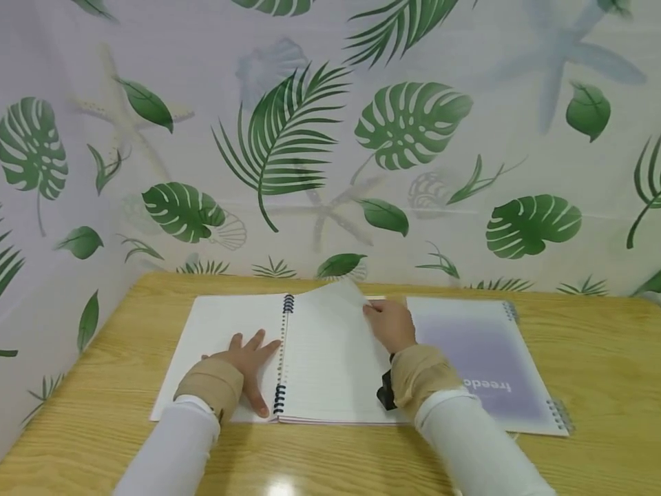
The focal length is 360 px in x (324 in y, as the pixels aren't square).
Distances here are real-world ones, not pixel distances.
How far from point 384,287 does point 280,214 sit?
0.270 meters

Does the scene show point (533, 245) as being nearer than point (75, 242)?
No

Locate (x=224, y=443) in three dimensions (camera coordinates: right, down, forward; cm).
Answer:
(-14.0, 28.4, 46.1)

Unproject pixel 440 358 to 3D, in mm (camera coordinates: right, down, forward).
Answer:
(130, 146, 433)

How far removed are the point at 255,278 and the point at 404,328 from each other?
353mm

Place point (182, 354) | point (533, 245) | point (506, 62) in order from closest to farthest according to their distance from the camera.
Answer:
point (506, 62), point (182, 354), point (533, 245)

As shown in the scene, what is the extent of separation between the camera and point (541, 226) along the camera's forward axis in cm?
60.7

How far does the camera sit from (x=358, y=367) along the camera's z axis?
0.546 m

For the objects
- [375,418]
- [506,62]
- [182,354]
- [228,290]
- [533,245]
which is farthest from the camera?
[228,290]

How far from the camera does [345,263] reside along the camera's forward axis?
0.681 metres

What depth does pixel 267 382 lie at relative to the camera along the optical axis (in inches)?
20.95

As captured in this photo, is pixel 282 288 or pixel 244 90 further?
pixel 282 288

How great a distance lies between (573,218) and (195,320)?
0.655m

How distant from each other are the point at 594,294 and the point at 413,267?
34.7 cm

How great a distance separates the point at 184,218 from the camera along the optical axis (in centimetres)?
63.0

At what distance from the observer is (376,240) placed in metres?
0.640

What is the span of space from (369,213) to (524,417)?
38.4 cm

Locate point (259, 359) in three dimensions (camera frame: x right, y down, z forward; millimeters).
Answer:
(-106, 184, 524)

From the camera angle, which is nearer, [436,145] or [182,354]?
[436,145]

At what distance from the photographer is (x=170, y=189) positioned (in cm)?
58.8

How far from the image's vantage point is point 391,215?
59.1 centimetres

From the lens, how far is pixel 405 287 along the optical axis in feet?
2.371

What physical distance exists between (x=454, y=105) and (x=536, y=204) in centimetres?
23.3
